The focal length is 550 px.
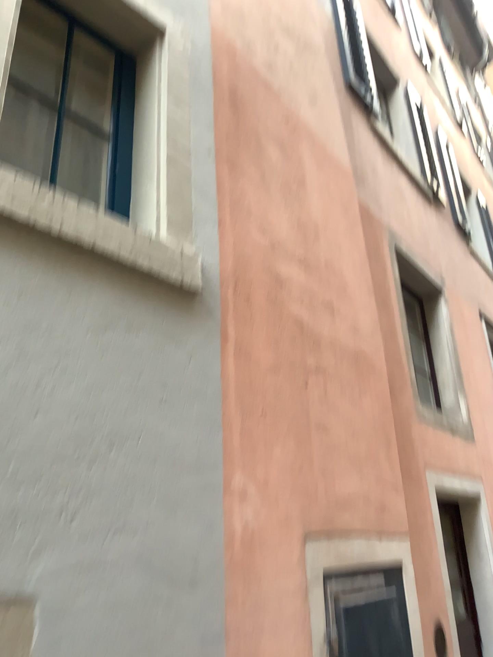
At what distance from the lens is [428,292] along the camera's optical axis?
4742 mm

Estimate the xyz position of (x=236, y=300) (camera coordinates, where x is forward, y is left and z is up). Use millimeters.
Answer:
(2053, 42, 99)

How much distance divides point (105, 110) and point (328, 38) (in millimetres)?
2812

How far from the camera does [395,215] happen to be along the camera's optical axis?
14.9 feet

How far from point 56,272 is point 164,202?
57 cm

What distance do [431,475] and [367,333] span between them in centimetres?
139

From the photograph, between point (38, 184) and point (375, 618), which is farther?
point (375, 618)

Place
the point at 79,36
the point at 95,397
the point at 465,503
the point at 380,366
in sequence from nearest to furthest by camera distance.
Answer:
the point at 95,397, the point at 79,36, the point at 380,366, the point at 465,503

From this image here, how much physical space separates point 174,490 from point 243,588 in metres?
0.39

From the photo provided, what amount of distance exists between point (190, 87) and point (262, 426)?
54.6 inches

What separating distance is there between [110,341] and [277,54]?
2349mm

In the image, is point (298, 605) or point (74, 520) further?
point (298, 605)

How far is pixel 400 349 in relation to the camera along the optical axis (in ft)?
11.7

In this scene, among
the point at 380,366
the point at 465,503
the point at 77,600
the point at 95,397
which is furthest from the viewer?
the point at 465,503

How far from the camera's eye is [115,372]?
154cm

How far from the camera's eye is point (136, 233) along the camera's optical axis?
1753mm

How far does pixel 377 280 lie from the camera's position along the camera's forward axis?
363 centimetres

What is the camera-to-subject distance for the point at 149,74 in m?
2.21

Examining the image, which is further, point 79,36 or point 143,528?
point 79,36

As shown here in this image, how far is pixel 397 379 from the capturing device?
3.31m

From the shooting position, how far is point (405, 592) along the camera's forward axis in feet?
8.15

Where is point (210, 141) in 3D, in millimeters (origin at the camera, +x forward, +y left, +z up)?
(2240, 150, 754)

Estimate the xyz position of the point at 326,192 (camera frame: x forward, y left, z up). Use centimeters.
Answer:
(311, -44, 76)
